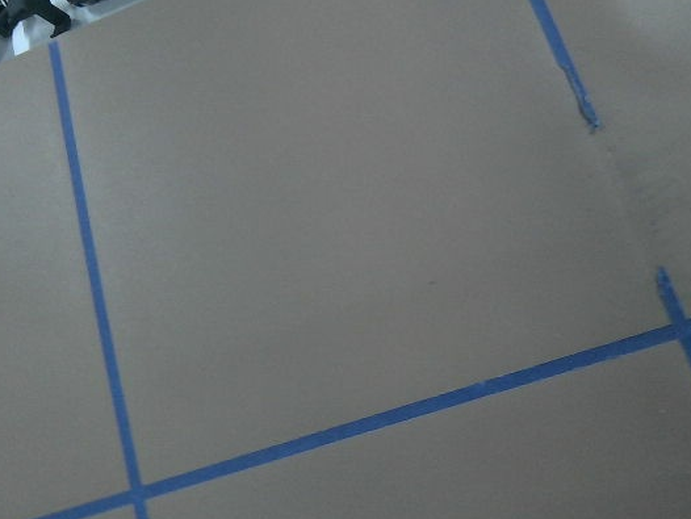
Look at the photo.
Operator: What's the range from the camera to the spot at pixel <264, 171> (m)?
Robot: 0.484
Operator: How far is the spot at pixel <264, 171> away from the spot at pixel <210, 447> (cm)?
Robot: 21.3
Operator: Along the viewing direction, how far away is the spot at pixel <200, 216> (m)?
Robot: 0.491
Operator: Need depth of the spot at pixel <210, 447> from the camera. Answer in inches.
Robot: 17.9
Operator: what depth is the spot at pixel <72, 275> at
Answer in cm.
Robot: 51.0
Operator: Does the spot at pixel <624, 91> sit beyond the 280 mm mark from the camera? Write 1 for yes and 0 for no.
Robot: 1
